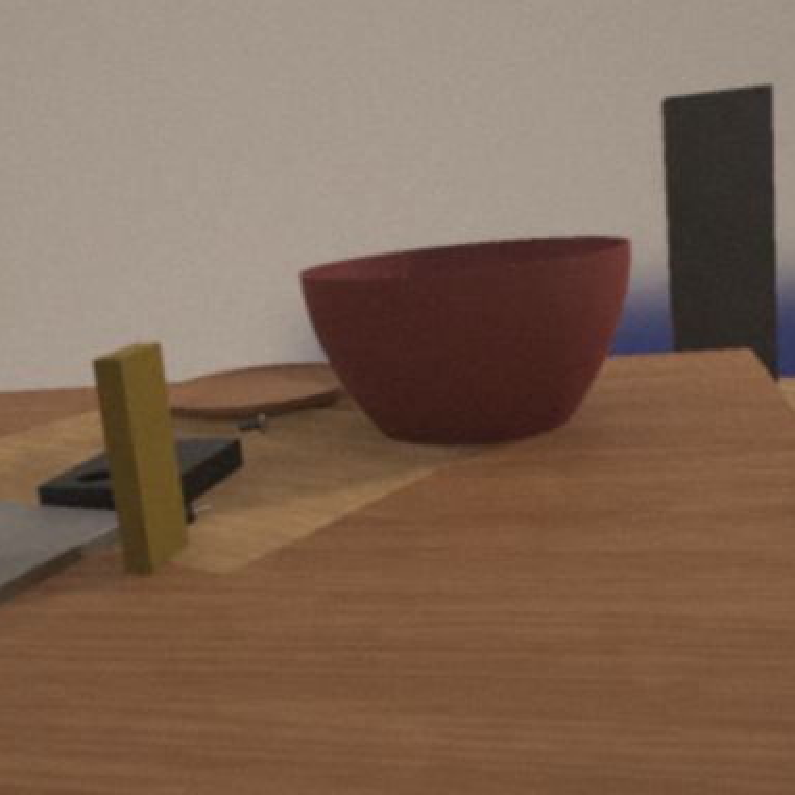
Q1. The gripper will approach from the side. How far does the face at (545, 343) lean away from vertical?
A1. 18 degrees

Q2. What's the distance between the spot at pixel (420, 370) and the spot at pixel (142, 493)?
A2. 21.8 centimeters

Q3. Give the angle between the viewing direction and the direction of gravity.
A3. 78 degrees

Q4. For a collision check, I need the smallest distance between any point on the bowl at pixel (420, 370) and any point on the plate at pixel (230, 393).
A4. 4.5 centimeters

